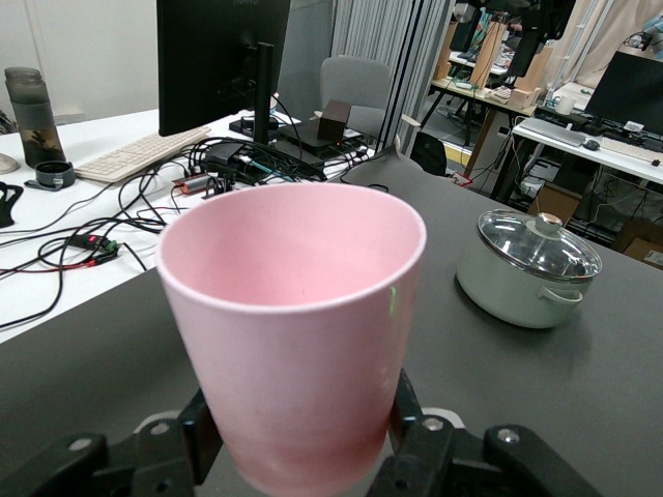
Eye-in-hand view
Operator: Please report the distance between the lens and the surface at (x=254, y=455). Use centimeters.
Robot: ~10.8 centimeters
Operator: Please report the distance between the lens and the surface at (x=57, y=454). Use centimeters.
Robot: ~10.1 centimeters
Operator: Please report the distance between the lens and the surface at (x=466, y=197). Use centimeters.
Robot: ~122.0 centimeters
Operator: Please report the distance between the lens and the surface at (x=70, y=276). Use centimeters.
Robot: ~68.4 centimeters
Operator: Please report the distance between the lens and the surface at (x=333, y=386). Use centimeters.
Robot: ~9.0 centimeters
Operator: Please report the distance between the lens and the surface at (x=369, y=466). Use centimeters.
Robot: ~12.8 centimeters
